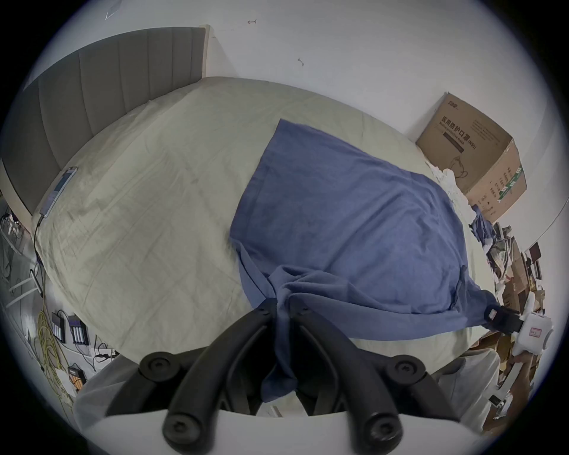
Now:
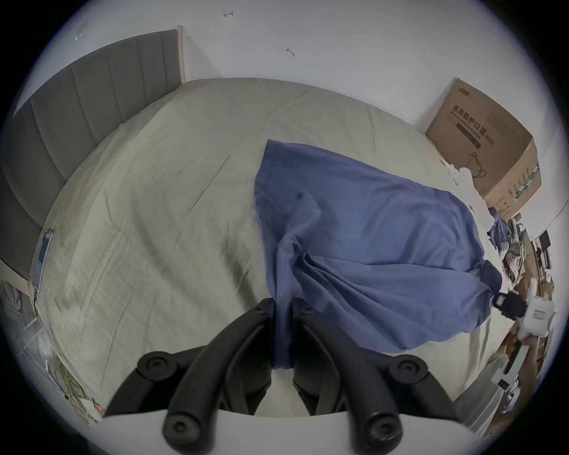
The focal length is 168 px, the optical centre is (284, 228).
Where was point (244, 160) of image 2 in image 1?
[262, 129]
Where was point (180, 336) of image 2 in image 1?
[202, 216]
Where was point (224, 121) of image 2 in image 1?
[245, 107]
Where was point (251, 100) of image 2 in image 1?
[265, 96]
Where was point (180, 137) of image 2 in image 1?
[210, 111]
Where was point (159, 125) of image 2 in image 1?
[189, 103]
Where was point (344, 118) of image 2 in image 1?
[339, 117]
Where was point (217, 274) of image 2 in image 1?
[240, 181]
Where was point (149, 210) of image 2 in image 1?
[188, 147]
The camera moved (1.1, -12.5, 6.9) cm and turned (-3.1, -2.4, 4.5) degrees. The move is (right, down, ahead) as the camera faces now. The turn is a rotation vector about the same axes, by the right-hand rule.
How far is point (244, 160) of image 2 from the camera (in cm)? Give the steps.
Match in image 1: (262, 129)
Lens distortion: too large to triangulate
Depth ≈ 25.9 cm
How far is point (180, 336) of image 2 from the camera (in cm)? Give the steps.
Match in image 1: (202, 216)
Lens distortion: too large to triangulate
Depth ≈ 12.4 cm
